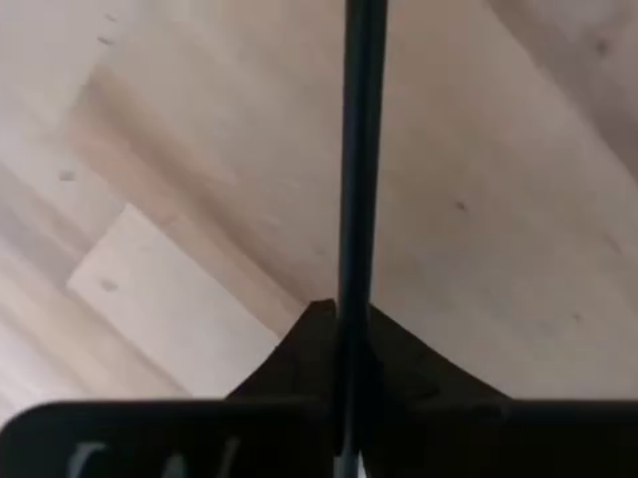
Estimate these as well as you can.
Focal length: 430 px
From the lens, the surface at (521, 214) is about 9.8 centimeters away.
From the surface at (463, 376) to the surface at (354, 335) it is 2.5 centimeters.
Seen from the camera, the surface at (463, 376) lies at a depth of 6.7 centimeters.
